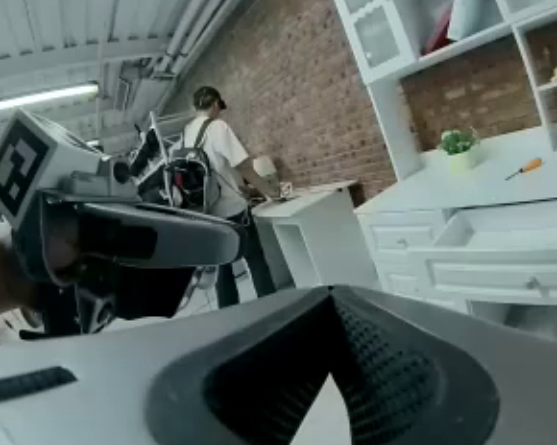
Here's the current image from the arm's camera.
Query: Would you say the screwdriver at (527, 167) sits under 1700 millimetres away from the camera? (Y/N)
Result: Y
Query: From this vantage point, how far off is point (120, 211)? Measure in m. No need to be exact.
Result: 0.17 metres or so.
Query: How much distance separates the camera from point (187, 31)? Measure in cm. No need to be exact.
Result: Approximately 251 centimetres.
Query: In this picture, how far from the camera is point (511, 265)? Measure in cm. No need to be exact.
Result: 50 centimetres.
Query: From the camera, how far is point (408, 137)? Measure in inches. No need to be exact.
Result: Approximately 54 inches.
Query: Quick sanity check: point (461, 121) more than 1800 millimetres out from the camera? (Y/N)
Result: N
